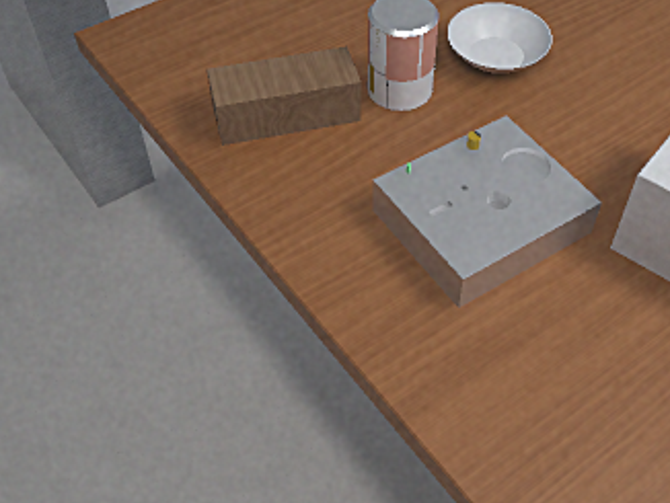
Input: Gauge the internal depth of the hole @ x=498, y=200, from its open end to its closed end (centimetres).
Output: 1.3
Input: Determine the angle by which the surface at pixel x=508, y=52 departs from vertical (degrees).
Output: 88
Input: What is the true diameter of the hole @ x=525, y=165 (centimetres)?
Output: 4.9
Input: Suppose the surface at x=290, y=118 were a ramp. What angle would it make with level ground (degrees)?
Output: 90
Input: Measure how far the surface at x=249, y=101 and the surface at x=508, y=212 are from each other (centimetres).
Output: 29.2
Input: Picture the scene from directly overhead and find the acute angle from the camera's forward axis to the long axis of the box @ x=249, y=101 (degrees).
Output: 78
